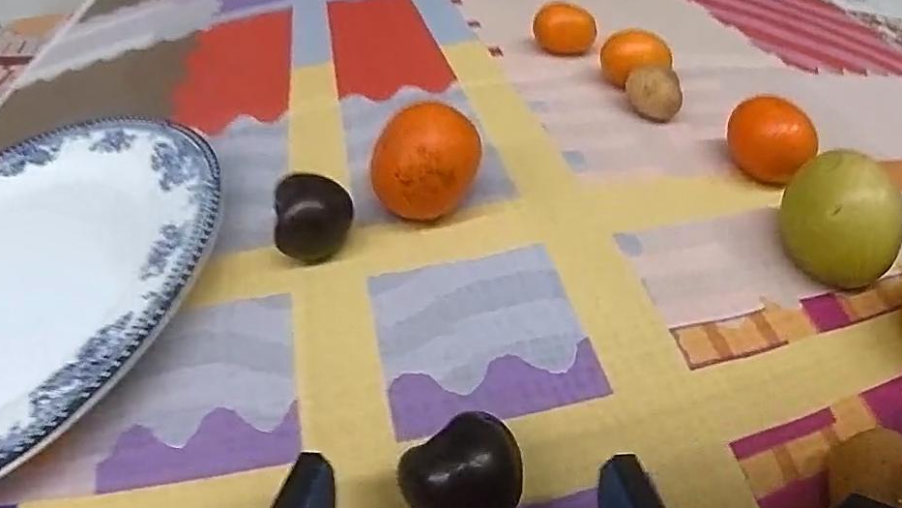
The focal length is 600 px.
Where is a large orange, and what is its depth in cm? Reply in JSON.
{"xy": [425, 162], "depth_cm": 18.7}
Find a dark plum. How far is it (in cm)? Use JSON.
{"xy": [459, 473], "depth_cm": 12.3}
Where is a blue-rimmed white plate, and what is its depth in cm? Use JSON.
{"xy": [19, 295], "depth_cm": 18.5}
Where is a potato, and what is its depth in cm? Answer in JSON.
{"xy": [653, 93], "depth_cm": 24.7}
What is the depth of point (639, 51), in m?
0.262
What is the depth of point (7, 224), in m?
0.215
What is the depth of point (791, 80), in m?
0.306
